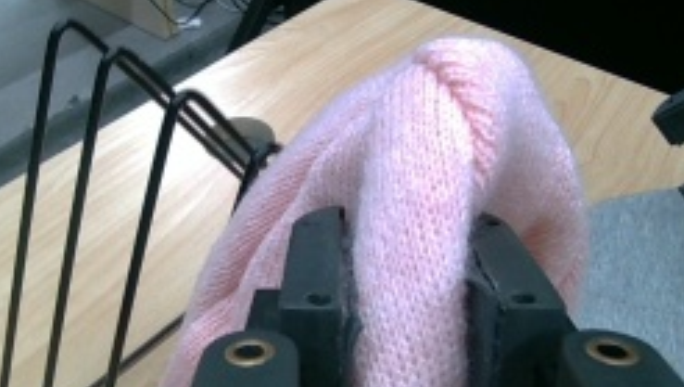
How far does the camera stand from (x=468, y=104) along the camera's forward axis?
0.10 meters

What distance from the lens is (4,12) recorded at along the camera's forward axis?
1.69 metres

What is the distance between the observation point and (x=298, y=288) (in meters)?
0.08

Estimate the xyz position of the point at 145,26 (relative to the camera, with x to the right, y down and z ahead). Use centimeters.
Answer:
(-53.4, -45.3, 164.7)

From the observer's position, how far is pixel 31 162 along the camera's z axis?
20.6cm

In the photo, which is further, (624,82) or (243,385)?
(624,82)

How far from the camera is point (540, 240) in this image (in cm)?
13.8

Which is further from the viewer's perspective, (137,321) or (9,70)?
(9,70)

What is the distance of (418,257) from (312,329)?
0.81 inches

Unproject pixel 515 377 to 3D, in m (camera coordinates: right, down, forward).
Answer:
(0.023, 0.024, 0.078)

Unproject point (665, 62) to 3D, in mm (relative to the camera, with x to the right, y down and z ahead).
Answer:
(566, -228, 1068)

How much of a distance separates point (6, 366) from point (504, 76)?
0.22 m

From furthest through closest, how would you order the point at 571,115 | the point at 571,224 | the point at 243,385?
the point at 571,115, the point at 571,224, the point at 243,385

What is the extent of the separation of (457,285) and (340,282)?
0.02m

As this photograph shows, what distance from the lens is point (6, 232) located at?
1.167ft

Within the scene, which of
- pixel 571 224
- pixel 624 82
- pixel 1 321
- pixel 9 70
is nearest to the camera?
pixel 571 224

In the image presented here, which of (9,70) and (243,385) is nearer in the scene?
(243,385)

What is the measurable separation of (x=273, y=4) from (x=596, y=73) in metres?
1.03

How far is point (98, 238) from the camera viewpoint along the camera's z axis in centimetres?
35.4

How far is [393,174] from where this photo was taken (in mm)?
96

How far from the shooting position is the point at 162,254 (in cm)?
34.6

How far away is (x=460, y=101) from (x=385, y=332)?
0.04m

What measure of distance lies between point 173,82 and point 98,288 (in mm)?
1246
